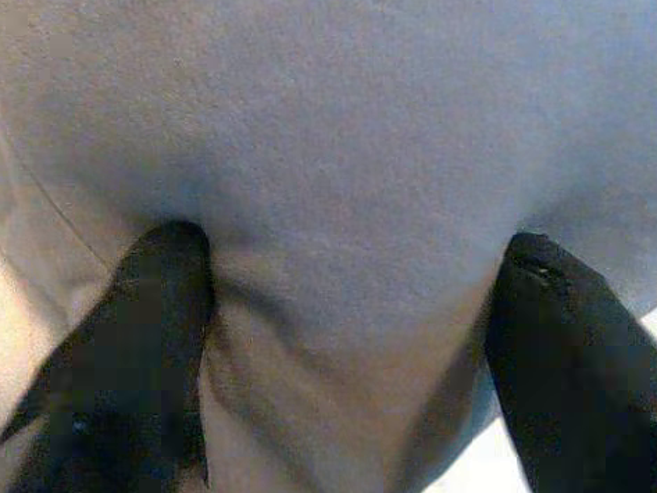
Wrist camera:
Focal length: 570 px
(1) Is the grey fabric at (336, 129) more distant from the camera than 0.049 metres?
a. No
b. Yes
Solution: b.
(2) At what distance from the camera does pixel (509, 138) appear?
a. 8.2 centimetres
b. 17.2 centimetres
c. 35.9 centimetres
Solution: a.
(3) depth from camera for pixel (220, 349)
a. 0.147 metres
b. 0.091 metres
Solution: b.
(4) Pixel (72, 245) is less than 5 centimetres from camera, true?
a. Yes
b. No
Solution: b.
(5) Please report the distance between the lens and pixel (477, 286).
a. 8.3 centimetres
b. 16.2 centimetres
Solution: a.
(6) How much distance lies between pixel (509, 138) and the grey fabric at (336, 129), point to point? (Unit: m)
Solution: 0.026 metres
